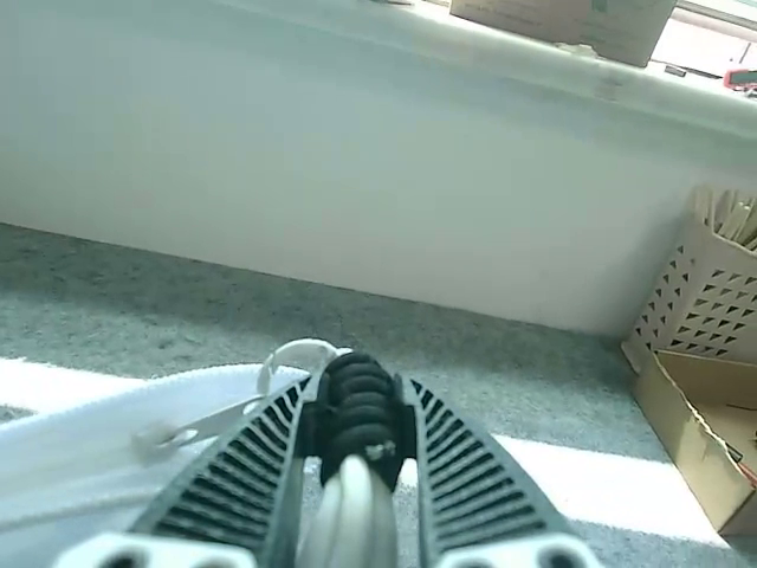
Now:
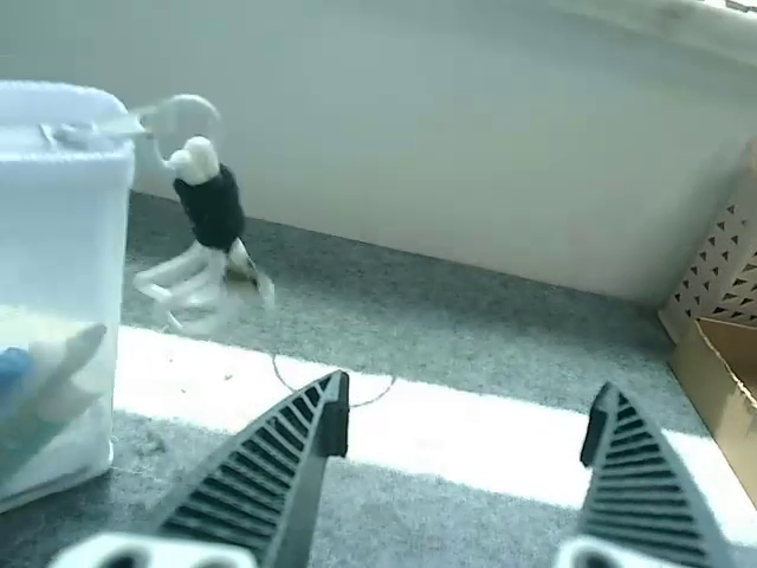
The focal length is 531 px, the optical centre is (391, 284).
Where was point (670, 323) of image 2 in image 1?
[632, 356]
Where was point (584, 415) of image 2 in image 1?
[553, 446]
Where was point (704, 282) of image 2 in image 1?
[661, 316]
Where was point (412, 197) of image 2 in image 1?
[387, 244]
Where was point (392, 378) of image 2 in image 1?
hidden
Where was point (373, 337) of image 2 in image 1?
hidden
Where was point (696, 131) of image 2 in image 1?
[642, 180]
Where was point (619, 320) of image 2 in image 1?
[584, 354]
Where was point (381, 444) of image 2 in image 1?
hidden
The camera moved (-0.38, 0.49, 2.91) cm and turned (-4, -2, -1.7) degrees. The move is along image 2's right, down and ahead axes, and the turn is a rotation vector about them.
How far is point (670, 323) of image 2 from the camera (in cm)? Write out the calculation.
Same point in image 1: (632, 356)
Lens distortion: small
Corrected for the turn = (632, 356) rotated by (4, 2, 1.7) degrees = (651, 327)
Disparity in x = 651 - 670 = -19 px
Pixels from centre = 651 - 391 = 260 px
Depth = (focal length * move right - pixels from centre * move ahead) / disparity = (531 * (-0.38) - 260 * 2.91) / (-19) = (-201.78 - 756.6) / (-19) = -958.38 / (-19) = 50.4 cm
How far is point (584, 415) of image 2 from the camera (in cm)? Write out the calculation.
Same point in image 1: (553, 446)
Lens distortion: small
Corrected for the turn = (553, 446) rotated by (4, 2, 1.7) degrees = (566, 413)
Disparity in x = 566 - 584 = -18 px
Pixels from centre = 566 - 391 = 175 px
Depth = (focal length * move right - pixels from centre * move ahead) / disparity = (531 * (-0.38) - 175 * 2.91) / (-18) = (-201.78 - 509.25) / (-18) = -711.03 / (-18) = 39.5 cm
